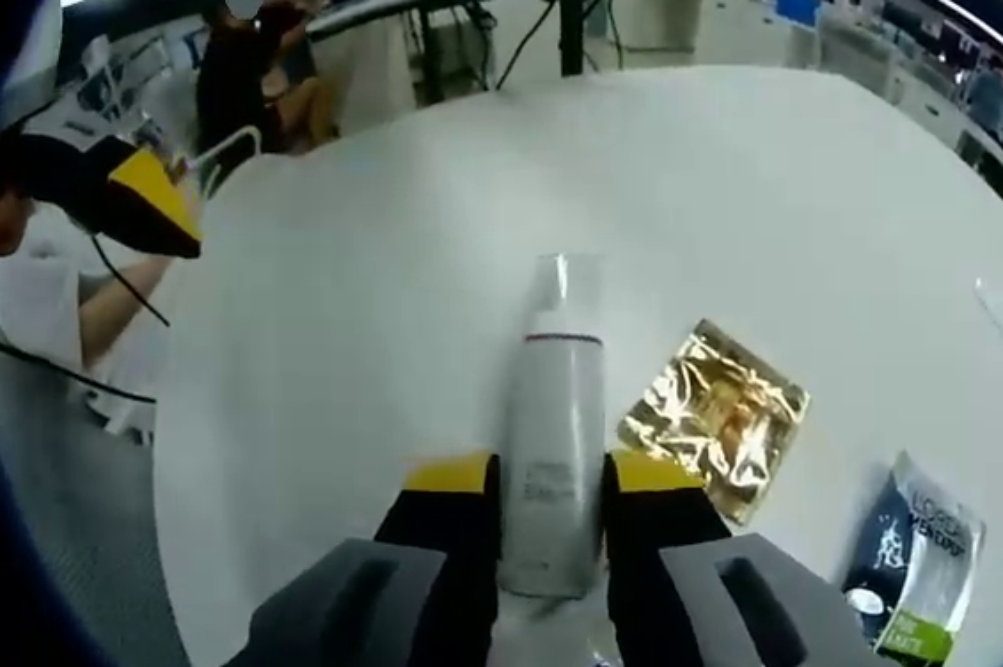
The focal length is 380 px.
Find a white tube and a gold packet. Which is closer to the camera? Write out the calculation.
White tube: pixel (554, 444), depth ≈ 10.5 cm
Gold packet: pixel (721, 412), depth ≈ 13.1 cm
Comparison: 10.5 < 13.1
Closer: white tube
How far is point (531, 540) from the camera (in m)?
0.09
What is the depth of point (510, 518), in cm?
9.0
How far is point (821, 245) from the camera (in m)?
0.19
